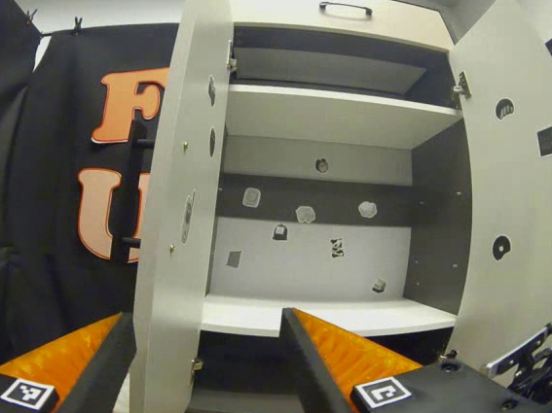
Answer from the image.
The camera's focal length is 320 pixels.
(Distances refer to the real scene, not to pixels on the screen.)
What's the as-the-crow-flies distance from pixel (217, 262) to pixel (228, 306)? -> 16.3 cm
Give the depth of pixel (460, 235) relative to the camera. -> 52.6 cm
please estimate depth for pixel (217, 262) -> 71.3 cm
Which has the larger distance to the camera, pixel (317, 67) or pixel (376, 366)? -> Pixel (317, 67)
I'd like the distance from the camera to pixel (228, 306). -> 57.3 cm
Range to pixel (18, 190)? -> 68.8 cm
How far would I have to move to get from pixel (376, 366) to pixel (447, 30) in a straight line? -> 74.0 cm
